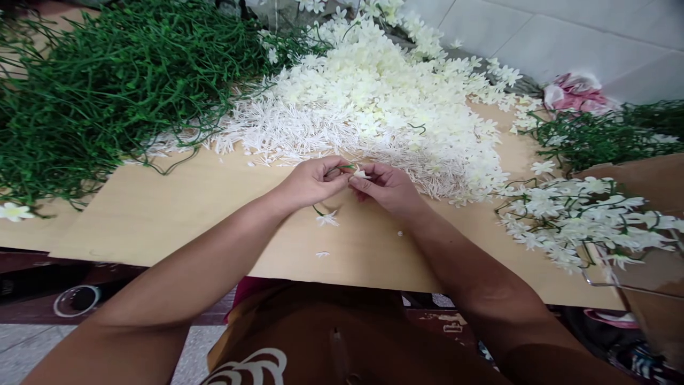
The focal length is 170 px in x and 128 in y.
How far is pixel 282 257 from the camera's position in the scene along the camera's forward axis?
22.1 centimetres

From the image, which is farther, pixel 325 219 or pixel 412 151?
pixel 412 151

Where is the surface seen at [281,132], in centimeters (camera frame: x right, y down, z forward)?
(-8.9, -12.8, 26.9)

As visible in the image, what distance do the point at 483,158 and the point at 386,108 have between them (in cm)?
21.2

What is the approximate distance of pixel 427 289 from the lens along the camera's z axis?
220mm

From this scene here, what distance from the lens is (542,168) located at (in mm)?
327

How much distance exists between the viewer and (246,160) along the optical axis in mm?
257

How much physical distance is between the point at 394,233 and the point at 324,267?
0.117 meters

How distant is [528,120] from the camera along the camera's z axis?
14.91 inches

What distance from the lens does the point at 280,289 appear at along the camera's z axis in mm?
333

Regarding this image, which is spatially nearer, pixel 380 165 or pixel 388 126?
pixel 380 165

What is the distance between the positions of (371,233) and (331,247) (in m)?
0.062

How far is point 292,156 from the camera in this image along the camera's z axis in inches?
10.48

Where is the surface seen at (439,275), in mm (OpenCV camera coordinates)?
(132, 140, 216)

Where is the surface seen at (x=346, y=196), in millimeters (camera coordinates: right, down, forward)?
(15, 7, 258)

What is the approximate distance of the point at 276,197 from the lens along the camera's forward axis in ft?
0.605

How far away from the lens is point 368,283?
0.219 metres

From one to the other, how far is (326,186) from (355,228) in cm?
10.6

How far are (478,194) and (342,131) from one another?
0.271m

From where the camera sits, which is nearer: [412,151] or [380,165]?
[380,165]

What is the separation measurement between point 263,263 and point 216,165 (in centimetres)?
19.7
